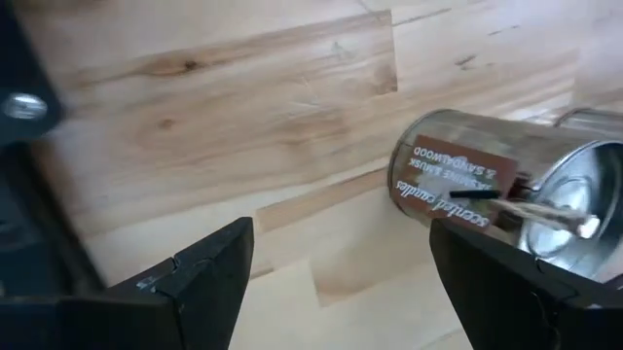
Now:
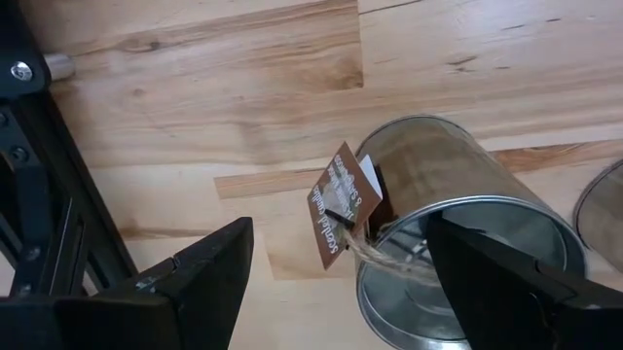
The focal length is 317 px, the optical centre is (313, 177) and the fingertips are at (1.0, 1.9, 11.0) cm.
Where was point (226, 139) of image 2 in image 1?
[272, 162]
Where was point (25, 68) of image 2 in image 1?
[30, 103]
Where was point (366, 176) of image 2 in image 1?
[483, 151]
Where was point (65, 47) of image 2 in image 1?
[60, 76]
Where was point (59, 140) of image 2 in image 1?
[50, 206]
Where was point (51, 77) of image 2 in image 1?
[62, 113]
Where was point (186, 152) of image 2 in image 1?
[224, 186]
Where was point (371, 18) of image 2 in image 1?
[402, 29]
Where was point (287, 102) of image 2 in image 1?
[333, 114]
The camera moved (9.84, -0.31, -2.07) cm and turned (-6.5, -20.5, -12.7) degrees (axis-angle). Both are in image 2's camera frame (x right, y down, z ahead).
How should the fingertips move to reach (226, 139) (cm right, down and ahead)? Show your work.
Match in image 1: (272, 162)
Lens distortion: small
Without the rotation = (272, 162) rotated by (6.5, 20.5, 12.7) degrees = (395, 129)
Shift in x = 395 - 226 = 169 px
Pixels from centre = 395 - 313 = 82 px
Depth = (focal length * move right - pixels from centre * move ahead) / shift = (317 * 9.84 - 82 * (-2.07)) / 169 = (3119.28 - (-169.74)) / 169 = 3289.02 / 169 = 19.5 cm
Right of the camera = (x - centre x) * depth / focal length = (226 - 313) * 19.5 / 317 = -5.4 cm
Down from the camera = (y - centre y) * depth / focal length = (139 - 177) * 19.5 / 317 = -2.3 cm
From the fingertips = (right, down, depth) - fingertips = (-5.4, -2.3, 19.5) - (1.0, 1.9, 11.0) = (-6.4, -4.2, 8.5) cm
Between the fingers? no
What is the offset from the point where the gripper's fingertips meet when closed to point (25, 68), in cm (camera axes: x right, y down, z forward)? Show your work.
Match in image 1: (30, 103)
Lens distortion: small
Without the rotation = (30, 103) rotated by (6.5, 20.5, 12.7) degrees = (204, 43)
Shift in x = 204 - 25 = 179 px
Pixels from centre = 204 - 313 = -109 px
Depth = (focal length * move right - pixels from centre * move ahead) / shift = (317 * 9.84 - (-109) * (-2.07)) / 179 = (3119.28 - 225.63) / 179 = 2893.65 / 179 = 16.2 cm
Right of the camera ≈ -14.9 cm
Down from the camera ≈ -5.6 cm
From the fingertips = (right, down, depth) - fingertips = (-14.9, -5.6, 16.2) - (1.0, 1.9, 11.0) = (-15.9, -7.5, 5.2) cm
Between the fingers? no
